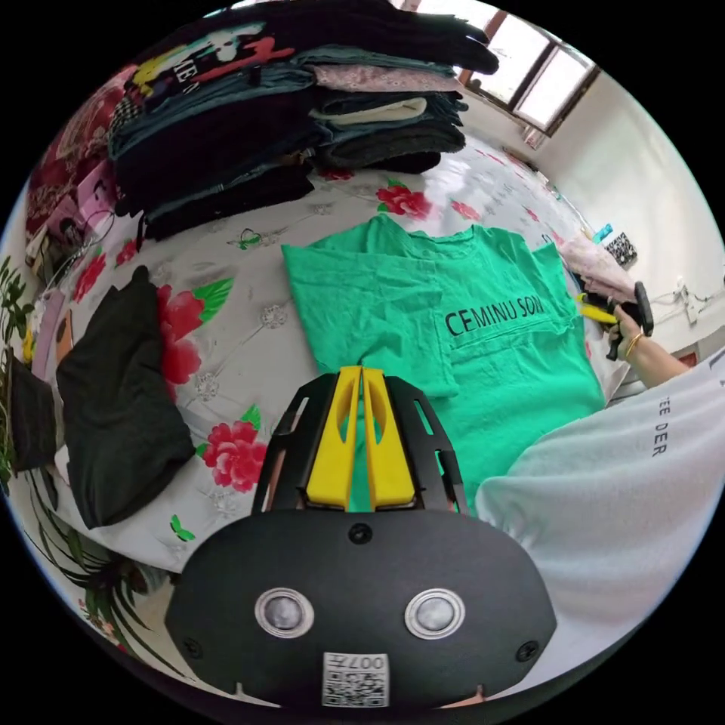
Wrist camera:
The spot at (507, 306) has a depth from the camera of 362 millimeters.
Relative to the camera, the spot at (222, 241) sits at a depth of 289 millimeters.
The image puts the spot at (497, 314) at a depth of 350 millimeters.
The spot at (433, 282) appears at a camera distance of 333 millimeters.
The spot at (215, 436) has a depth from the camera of 219 millimeters.
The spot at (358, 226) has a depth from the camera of 333 millimeters.
